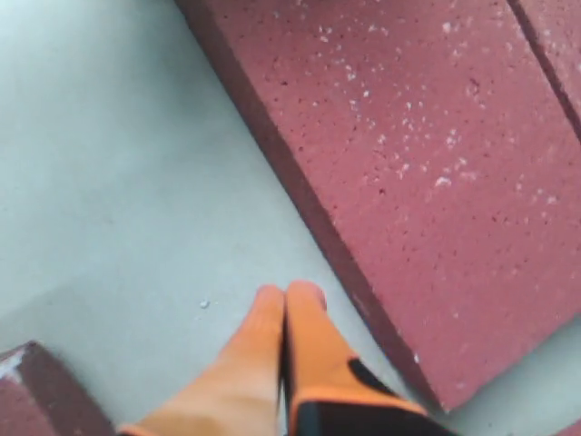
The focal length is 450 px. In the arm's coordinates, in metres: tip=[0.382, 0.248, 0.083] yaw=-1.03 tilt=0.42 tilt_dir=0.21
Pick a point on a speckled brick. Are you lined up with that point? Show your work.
Speckled brick: at (414, 133)
Where the gripper would land: (255, 272)
Error right in the image ≈ 0.061 m
Error up in the image ≈ 0.063 m
Image right, in the arm's axes = (cos(yaw), sin(yaw)) = (cos(-1.03), sin(-1.03)) = (0.515, -0.857)
Image up, in the arm's axes = (-sin(yaw), cos(yaw)) = (0.857, 0.515)
Move = error right · image right + error up · image up = 0.061 · (0.515, -0.857) + 0.063 · (0.857, 0.515) = (0.085, -0.020) m
New position = tip + move = (0.382, 0.248) + (0.085, -0.020) = (0.467, 0.228) m
Distance to move = √(0.085² + (-0.020)²) = 0.087 m
Lined up (within 0.02 m)? 0.087 ≥ 0.02, so no
